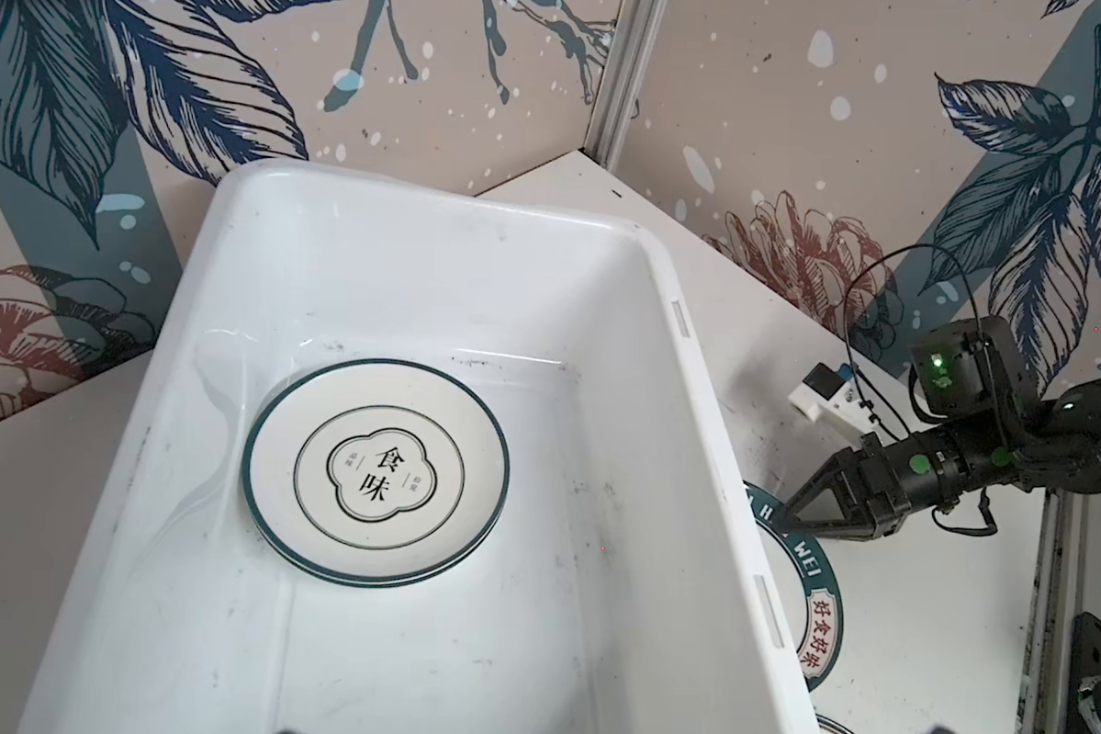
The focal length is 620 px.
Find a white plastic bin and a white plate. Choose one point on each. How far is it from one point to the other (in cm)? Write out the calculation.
White plastic bin: pixel (555, 717), depth ≈ 40.4 cm
White plate: pixel (377, 452), depth ≈ 46.7 cm
Gap in the image plane ≈ 20.9 cm
Depth gap = 46.7 − 40.4 = 6.3 cm
Distance = √(gap in the image plane² + depth gap²) = √(20.9² + 6.3²) = 21.8 cm
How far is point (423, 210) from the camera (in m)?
0.458
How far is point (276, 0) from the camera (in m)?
0.436
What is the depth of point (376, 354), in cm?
51.9
